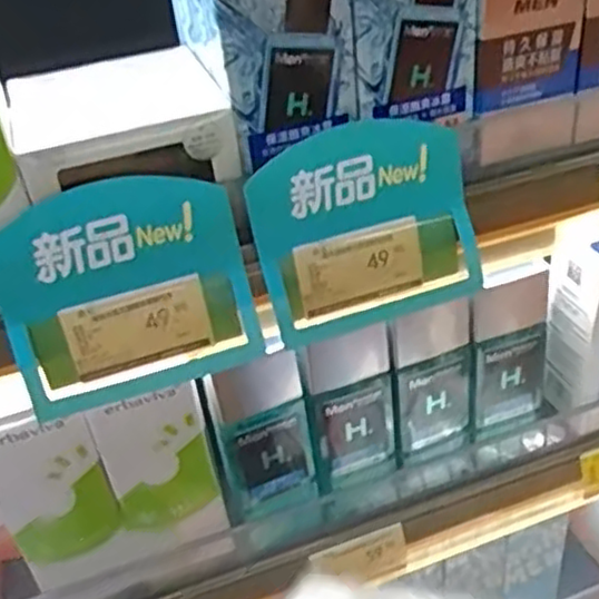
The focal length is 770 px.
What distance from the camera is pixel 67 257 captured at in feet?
1.120

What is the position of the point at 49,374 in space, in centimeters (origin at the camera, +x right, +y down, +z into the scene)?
(-11.5, 3.5, 35.7)

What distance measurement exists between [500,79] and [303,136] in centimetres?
10.3

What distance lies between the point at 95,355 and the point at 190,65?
16.8 cm

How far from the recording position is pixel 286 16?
0.333m

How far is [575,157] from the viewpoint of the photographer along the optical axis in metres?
0.407

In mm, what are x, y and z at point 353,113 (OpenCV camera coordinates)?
(26, -88, 366)

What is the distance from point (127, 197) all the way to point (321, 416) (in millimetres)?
186

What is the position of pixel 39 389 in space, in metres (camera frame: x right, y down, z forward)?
(-0.116, 0.040, 0.347)

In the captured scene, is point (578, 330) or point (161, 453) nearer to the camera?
point (161, 453)

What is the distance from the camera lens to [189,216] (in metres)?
0.351

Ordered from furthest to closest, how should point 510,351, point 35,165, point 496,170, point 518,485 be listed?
point 518,485 → point 510,351 → point 496,170 → point 35,165

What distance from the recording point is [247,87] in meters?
0.345

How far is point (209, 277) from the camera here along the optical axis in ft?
1.187

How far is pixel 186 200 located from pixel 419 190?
0.115 meters

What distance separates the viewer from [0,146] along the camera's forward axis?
1.037 feet

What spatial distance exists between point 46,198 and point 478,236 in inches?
8.40

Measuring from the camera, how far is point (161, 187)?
344 millimetres

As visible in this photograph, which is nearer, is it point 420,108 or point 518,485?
point 420,108

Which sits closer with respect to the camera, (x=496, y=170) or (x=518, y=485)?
(x=496, y=170)

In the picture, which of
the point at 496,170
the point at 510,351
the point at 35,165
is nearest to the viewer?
the point at 35,165

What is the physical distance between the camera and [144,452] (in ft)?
1.375

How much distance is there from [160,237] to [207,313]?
4.3 centimetres
